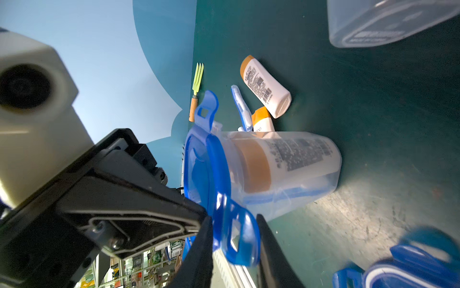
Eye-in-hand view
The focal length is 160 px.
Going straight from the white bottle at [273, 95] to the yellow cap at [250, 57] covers 97 mm.
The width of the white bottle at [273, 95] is 36 mm.
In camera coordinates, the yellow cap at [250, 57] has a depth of 276 mm.
